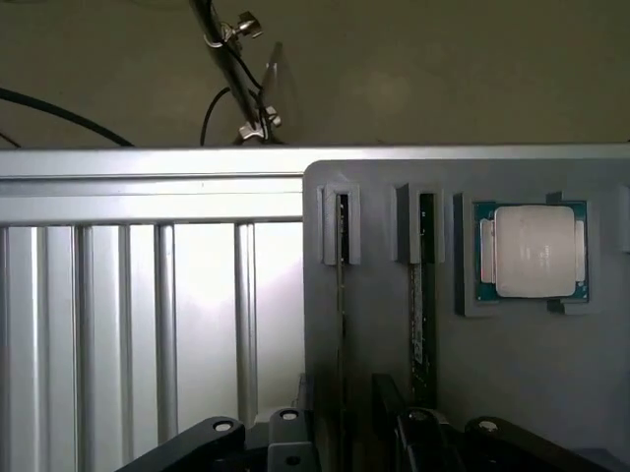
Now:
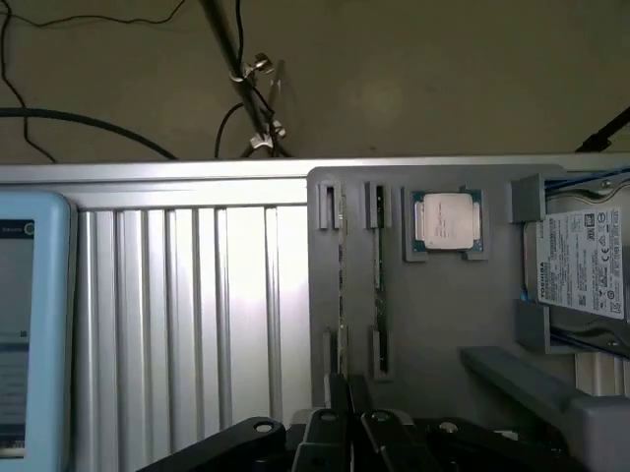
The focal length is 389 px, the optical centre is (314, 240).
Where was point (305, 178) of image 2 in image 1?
[301, 178]
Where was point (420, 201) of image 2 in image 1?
[489, 218]
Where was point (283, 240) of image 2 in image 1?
[265, 277]
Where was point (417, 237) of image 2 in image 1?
[484, 277]
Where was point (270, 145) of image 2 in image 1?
[262, 135]
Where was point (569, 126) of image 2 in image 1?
[596, 120]
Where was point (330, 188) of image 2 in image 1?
[342, 196]
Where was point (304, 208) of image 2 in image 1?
[298, 227]
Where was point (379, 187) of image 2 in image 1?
[425, 195]
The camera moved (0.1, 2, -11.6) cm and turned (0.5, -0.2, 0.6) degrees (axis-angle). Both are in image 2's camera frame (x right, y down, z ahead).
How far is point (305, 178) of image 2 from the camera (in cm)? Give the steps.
Same point in image 1: (301, 178)
Lens distortion: small
Without the rotation = (301, 178) rotated by (-0.5, 0.2, -0.6) degrees = (302, 182)
Disparity in y = 182 − 178 = 4 px, too small to triangulate
Depth ≈ 30.9 cm
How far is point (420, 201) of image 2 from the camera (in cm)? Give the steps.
Same point in image 1: (489, 218)
Lens distortion: small
Without the rotation = (489, 218) rotated by (-0.5, 0.2, -0.6) degrees = (490, 220)
Disparity in x = 490 − 420 = 70 px
Pixels from centre = 490 − 314 = 176 px
Depth = (focal length × move right − pixels from centre × move ahead) ÷ disparity = (389 × 0.1 − 176 × (-11.6)) ÷ 70 = (38.9 − (-2041.6)) ÷ 70 = 2080.5 ÷ 70 = 29.7 cm
